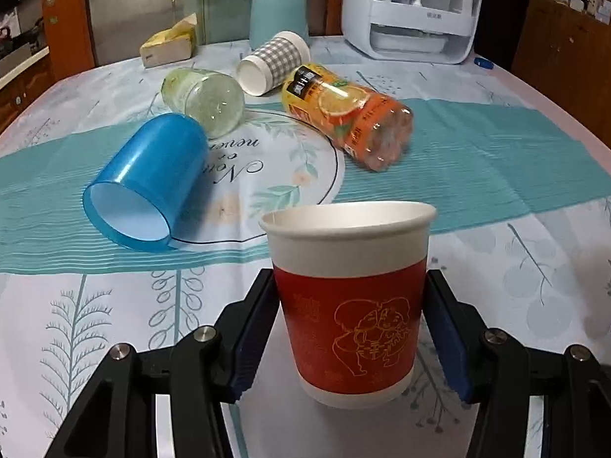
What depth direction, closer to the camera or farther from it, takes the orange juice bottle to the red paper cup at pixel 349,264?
Closer
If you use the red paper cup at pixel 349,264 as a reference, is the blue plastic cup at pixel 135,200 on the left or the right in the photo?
Left
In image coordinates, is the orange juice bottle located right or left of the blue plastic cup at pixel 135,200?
Right
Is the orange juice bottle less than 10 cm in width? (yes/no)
Yes
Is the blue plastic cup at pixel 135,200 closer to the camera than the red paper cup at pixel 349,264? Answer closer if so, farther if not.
Farther
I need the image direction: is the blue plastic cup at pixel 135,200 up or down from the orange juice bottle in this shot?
Down
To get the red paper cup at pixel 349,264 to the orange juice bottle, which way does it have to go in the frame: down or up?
Up
